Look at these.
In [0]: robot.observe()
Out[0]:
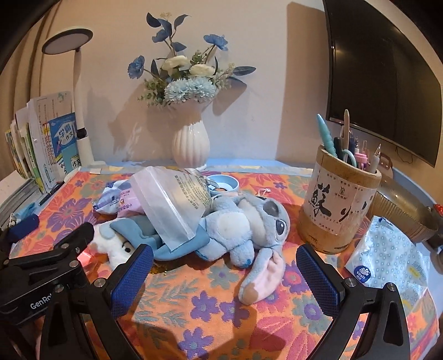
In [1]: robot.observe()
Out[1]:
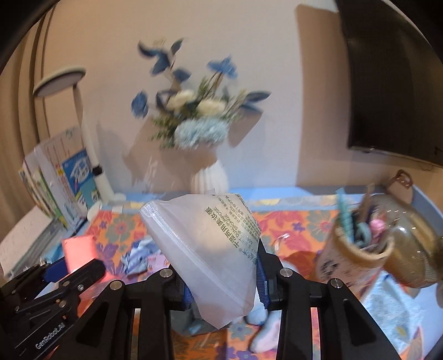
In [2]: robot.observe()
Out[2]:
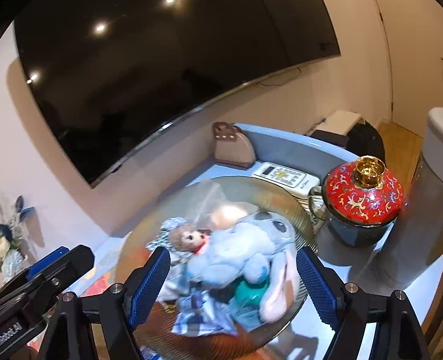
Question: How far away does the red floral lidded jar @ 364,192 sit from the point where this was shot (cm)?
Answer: 15.9 centimeters from the camera.

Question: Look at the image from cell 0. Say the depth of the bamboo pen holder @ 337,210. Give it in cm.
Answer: 16.2 centimeters from the camera.

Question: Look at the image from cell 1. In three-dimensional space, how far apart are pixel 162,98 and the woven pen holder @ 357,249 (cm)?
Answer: The distance is about 46.7 centimeters.

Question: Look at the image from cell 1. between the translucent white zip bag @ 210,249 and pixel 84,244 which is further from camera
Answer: That's pixel 84,244.

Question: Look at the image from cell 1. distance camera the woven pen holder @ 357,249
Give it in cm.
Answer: Maybe 13.2 centimeters.

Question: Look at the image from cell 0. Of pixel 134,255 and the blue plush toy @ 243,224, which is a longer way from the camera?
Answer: I'd go with the blue plush toy @ 243,224.

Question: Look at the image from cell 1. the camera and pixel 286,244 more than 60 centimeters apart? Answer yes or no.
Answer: No.

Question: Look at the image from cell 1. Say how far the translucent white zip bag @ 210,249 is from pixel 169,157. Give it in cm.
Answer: approx 43.4 centimeters

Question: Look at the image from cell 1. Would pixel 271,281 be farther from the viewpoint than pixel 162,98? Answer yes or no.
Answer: No.

